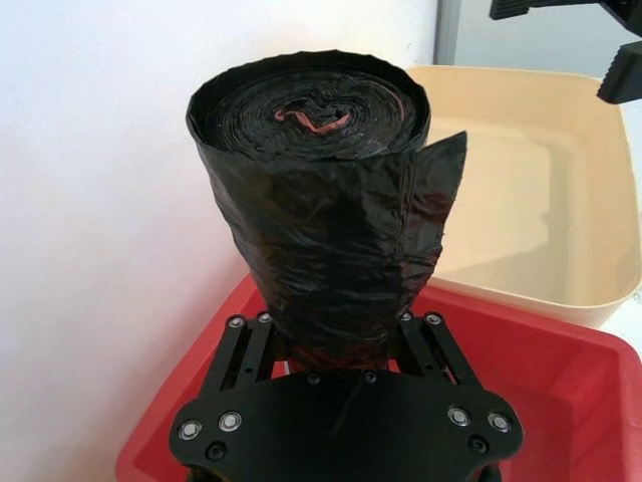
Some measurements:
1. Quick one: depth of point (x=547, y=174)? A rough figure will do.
46 cm
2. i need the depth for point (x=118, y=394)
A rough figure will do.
23 cm
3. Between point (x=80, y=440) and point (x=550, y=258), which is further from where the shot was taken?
point (x=550, y=258)
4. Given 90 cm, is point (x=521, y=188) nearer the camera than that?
yes
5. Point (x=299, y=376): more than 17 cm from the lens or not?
no
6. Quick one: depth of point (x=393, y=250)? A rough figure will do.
9 cm
